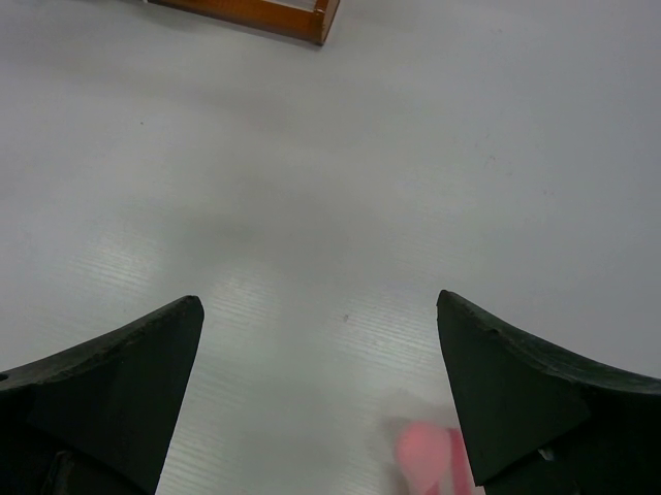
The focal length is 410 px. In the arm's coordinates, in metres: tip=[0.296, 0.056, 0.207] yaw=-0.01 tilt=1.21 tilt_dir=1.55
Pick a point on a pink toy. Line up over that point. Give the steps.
Pink toy: at (426, 454)
Going straight down, the gripper lands at: (324, 352)
Offset right in the picture: about 0.065 m
Offset up in the picture: about -0.068 m
Picture right, in the arm's axes = (cos(yaw), sin(yaw)) = (cos(-0.01), sin(-0.01)) = (1.000, -0.010)
Picture up, in the arm's axes = (-sin(yaw), cos(yaw)) = (0.010, 1.000)
Move = offset right * picture right + offset up * picture up = 0.065 * (1.000, -0.010) + (-0.068) * (0.010, 1.000) = (0.064, -0.069) m
New position = tip + move = (0.296, 0.056) + (0.064, -0.069) = (0.360, -0.013) m
Distance to move = sqrt(0.064^2 + (-0.069)^2) = 0.094 m
Lined up already (within 0.02 m)? 0.094 >= 0.02, so no
